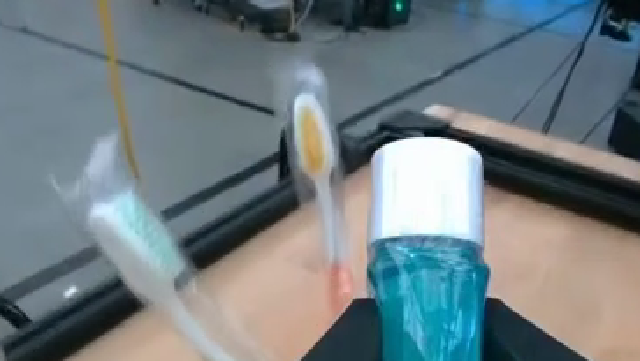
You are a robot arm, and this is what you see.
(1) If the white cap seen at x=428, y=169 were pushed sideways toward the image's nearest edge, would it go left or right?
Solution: right
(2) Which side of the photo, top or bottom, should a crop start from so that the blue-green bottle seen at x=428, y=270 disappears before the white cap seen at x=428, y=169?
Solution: bottom
